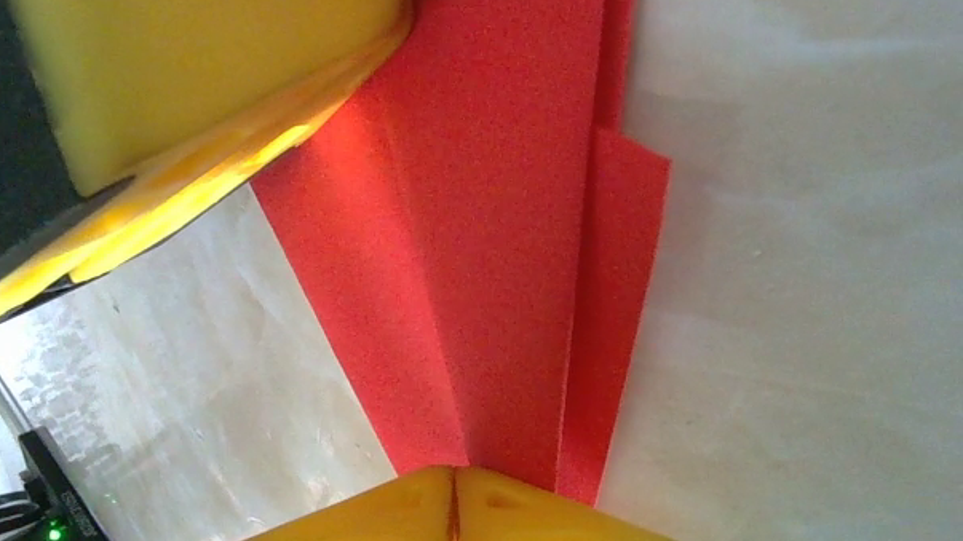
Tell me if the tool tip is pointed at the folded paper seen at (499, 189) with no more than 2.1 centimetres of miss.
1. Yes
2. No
2
